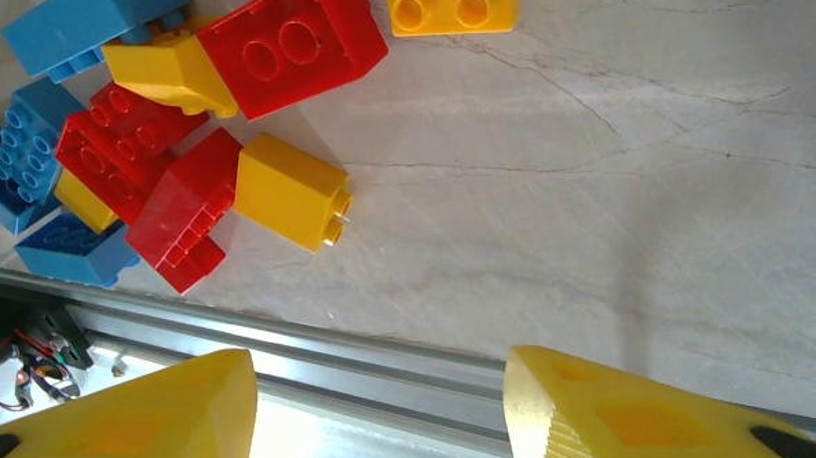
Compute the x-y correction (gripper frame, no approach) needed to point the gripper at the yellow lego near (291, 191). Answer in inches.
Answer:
left: 1.2, down: 0.8
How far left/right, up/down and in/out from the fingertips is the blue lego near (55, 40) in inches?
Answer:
left: 4.3, up: 1.3, forward: 4.5
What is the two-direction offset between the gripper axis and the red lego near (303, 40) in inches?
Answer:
left: 0.8, up: 1.5
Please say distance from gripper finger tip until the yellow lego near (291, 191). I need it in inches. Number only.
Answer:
4.4
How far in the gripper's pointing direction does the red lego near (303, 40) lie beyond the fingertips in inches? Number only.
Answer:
3.4
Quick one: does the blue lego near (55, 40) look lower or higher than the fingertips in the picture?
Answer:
higher
